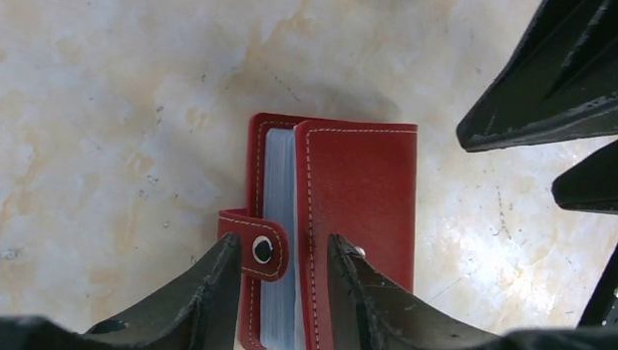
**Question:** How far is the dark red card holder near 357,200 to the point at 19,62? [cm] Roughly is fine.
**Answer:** About 13 centimeters

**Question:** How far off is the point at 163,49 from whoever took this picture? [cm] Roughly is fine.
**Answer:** About 17 centimeters

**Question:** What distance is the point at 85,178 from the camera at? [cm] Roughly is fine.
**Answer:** About 16 centimeters

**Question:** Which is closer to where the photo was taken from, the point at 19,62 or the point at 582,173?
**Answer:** The point at 19,62

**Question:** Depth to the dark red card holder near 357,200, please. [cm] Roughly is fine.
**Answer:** About 17 centimeters

